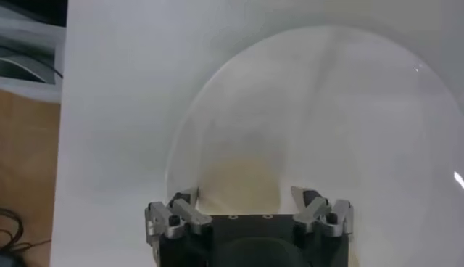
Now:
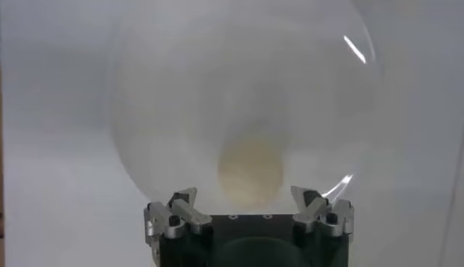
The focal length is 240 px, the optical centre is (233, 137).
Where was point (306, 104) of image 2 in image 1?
[388, 187]
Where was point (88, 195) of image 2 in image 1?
out of view
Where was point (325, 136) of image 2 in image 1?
[410, 224]
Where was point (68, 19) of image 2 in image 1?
[130, 98]
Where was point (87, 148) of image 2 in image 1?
[140, 237]
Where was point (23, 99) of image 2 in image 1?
[77, 185]
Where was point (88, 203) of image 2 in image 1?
out of view
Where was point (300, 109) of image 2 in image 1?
[381, 192]
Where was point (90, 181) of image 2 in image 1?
out of view
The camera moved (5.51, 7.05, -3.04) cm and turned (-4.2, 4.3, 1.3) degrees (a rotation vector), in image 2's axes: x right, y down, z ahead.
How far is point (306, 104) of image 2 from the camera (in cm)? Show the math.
Match in image 1: (388, 187)
Lens distortion: small
Corrected for the turn = (388, 187) rotated by (4.2, -4.3, -1.3) degrees = (363, 164)
Shift in y = 164 − 104 = 60 px
Pixels from centre = 164 − 137 = 27 px
Depth = (focal length × move down − pixels from centre × move ahead) ÷ shift = (240 × 7.05 − 27 × (-3.04)) ÷ 60 = (1692 − (-82.08)) ÷ 60 = 1774.08 ÷ 60 = 29.6 cm
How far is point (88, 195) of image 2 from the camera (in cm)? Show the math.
Match in image 1: out of view, so can't triangulate
Estimated depth ≈ 26.6 cm
